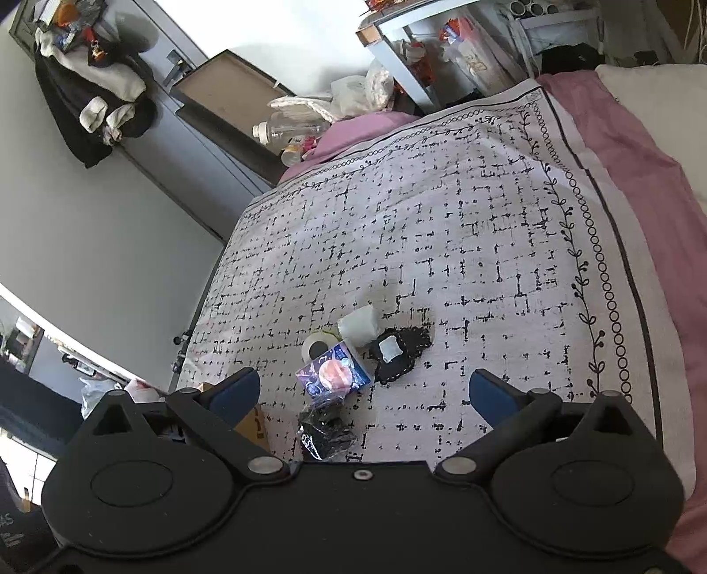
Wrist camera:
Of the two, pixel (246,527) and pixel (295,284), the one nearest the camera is pixel (246,527).
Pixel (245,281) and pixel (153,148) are 1206 millimeters apart.
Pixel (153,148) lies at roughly 1243 millimeters from the camera.
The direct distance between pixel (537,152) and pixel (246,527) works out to 492 millimeters.
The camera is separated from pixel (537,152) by 385 millimeters.
